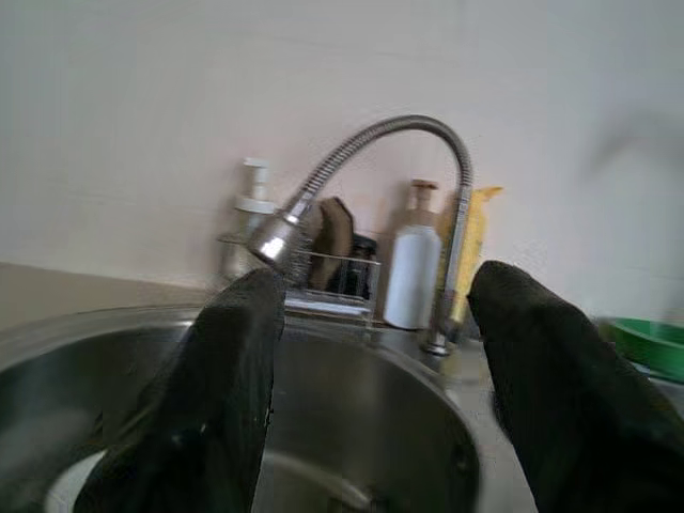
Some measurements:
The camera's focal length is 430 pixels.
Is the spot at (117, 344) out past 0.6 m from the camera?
no

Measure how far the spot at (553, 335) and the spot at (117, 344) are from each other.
0.465 m

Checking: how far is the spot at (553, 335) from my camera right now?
0.068 m

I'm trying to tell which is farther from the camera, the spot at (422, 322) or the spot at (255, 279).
the spot at (422, 322)

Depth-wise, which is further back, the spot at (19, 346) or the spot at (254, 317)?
the spot at (19, 346)

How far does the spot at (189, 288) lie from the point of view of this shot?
0.615 m

